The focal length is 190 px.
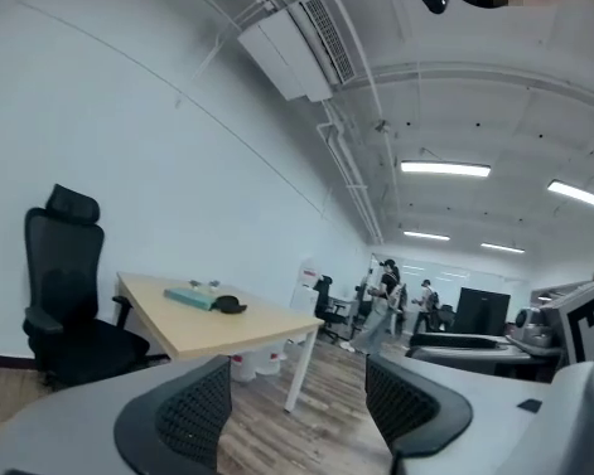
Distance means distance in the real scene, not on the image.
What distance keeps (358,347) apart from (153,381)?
3.403m

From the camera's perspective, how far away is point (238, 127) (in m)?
1.734

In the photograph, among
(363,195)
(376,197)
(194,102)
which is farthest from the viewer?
(376,197)

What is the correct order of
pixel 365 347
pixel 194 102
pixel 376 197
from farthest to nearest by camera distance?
pixel 376 197
pixel 365 347
pixel 194 102

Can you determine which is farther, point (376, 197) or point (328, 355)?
point (376, 197)

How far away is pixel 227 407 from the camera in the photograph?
68 mm

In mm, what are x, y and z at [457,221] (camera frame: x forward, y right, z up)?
(4352, 4396, 565)

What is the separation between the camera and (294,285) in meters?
2.822

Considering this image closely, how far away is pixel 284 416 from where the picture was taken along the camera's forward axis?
101.5 cm

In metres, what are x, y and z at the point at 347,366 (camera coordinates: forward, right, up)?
(2.156, 0.683, -1.717)

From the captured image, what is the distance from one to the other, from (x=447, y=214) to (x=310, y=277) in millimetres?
4491

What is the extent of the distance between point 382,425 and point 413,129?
363.5cm

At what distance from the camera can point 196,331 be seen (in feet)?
1.796

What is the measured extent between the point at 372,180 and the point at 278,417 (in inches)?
173.82

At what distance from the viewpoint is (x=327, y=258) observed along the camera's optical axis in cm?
365.4

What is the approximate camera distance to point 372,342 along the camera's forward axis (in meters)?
2.648

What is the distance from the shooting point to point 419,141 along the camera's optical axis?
9.065 feet

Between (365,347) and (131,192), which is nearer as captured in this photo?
(131,192)

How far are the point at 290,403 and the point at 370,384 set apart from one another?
153.2 centimetres

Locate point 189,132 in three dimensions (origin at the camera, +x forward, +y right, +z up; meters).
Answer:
(1.348, -0.854, 0.862)

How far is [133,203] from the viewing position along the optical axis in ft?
3.496

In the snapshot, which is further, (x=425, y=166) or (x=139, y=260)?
(x=425, y=166)

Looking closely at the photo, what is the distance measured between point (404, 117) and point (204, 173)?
2891 millimetres
